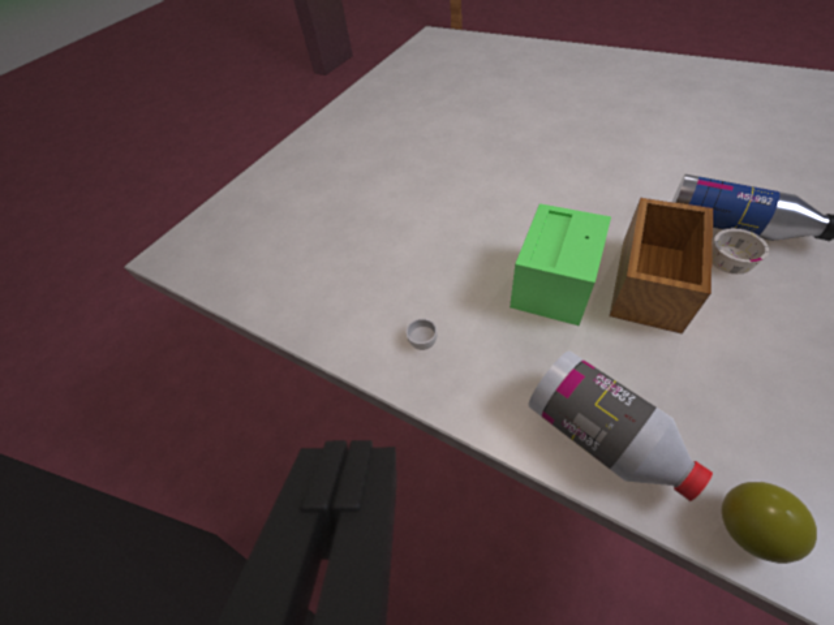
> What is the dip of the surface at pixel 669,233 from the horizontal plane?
90 degrees.
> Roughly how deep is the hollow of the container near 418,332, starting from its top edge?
13 mm.
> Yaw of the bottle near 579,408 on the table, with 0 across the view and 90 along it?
45 degrees.
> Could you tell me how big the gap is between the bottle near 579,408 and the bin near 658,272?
96 mm.
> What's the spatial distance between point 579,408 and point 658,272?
247 mm.
